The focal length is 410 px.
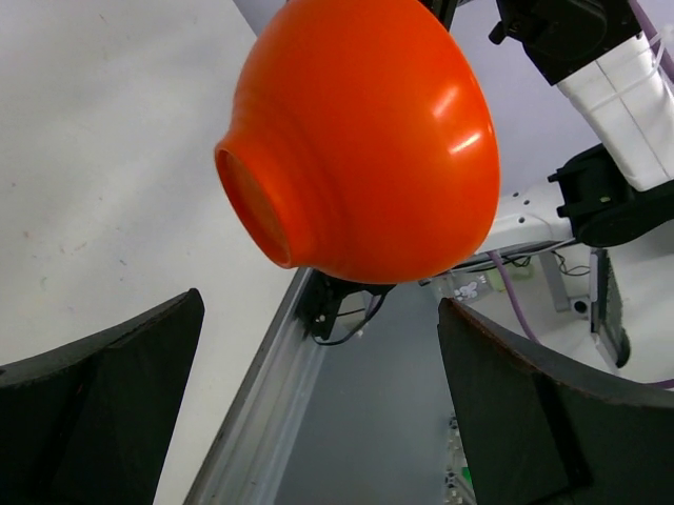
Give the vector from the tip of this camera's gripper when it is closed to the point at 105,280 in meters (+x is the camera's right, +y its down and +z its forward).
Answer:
(-0.199, 0.005, 0.216)

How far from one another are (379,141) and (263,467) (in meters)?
0.436

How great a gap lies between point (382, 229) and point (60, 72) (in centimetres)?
41.1

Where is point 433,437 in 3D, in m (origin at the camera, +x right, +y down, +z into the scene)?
(0.188, 0.349, 0.786)

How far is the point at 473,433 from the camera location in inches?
4.37

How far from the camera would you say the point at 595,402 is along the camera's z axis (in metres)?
0.061

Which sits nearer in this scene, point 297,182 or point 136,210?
point 297,182

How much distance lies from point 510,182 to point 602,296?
0.822 feet

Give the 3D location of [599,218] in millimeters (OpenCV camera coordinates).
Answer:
(265, -37, 409)

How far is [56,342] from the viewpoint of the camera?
1.049 ft

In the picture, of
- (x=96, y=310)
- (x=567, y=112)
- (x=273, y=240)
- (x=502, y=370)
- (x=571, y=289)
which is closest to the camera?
(x=502, y=370)

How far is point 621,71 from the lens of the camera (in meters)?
0.285

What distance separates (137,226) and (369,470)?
1.516ft

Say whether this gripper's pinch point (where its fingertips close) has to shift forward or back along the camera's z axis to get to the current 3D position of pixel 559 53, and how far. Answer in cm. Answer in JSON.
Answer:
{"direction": "forward", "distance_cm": 11.2}

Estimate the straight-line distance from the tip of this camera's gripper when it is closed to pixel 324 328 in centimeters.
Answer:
44.6

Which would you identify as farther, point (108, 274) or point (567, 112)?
point (567, 112)

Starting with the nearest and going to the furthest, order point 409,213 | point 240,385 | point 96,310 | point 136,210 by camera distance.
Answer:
point 409,213, point 96,310, point 136,210, point 240,385

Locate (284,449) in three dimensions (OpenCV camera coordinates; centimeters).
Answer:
(-5.9, 22.7, 47.9)

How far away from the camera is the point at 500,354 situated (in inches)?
3.68

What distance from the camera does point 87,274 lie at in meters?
0.354

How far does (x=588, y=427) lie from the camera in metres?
0.061

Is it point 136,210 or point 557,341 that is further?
point 557,341

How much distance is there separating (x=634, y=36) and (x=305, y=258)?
278 millimetres

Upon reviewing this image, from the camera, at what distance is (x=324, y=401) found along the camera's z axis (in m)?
0.561

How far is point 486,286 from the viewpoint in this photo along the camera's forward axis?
0.945 meters

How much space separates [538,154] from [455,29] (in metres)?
0.255

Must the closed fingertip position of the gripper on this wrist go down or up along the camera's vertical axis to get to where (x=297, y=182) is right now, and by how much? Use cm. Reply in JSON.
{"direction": "up", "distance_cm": 3.9}
